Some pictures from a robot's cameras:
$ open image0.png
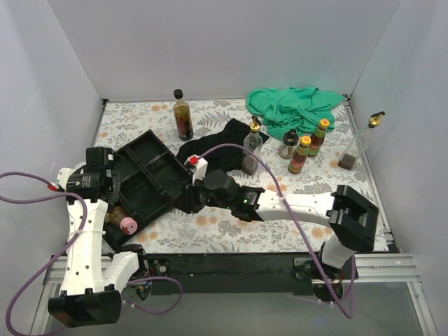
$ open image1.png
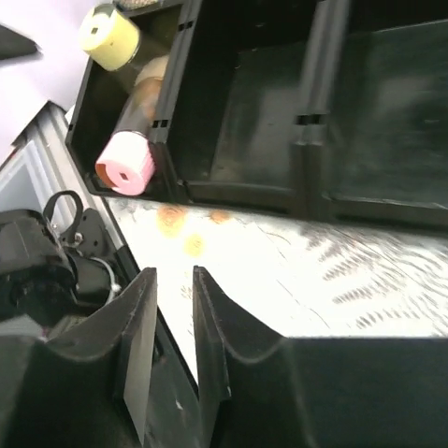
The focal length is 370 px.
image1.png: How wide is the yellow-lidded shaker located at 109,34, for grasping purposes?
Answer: roughly 58 millimeters
